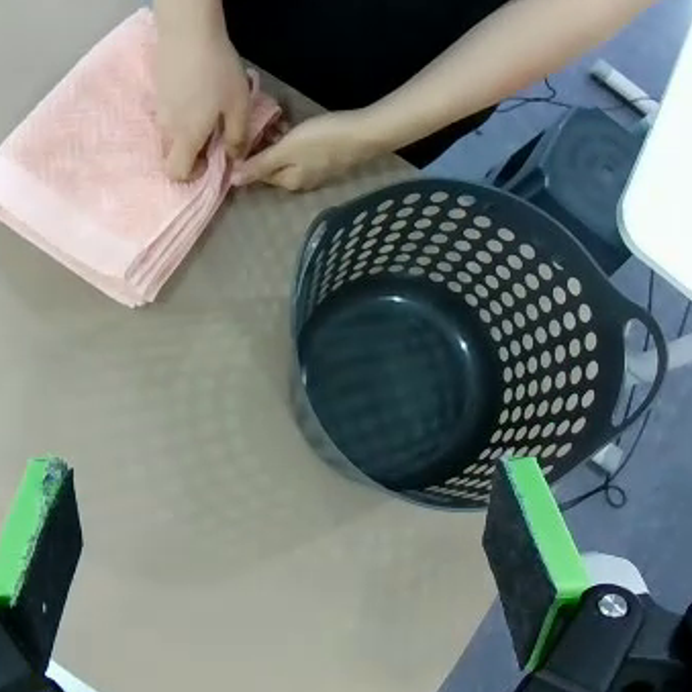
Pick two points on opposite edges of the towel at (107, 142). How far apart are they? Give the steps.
True size ≈ 19.8 cm
Edges: (46, 94), (209, 221)
Size in the image = √((209 − 46)² + (221 − 94)²) = 207 px
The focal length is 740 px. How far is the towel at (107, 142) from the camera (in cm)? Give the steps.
Depth = focal length × true size / size in the image = 740 × 19.8 / 207 = 70.8 cm
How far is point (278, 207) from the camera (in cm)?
72.8
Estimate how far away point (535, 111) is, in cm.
191.6
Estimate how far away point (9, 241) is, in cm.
68.7
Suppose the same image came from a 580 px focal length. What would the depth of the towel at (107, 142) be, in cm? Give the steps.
Depth = focal length × true size / size in the image = 580 × 19.8 / 207 = 55.5 cm
